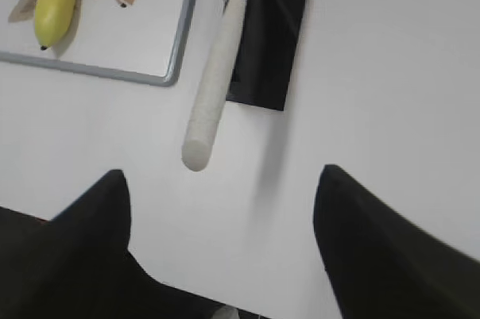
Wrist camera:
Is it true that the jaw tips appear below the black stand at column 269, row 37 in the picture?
Yes.

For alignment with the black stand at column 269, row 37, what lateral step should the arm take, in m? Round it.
Right: 0.05 m.

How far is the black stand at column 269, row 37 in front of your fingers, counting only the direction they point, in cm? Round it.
About 28 cm.

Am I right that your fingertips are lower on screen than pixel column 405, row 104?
Yes.

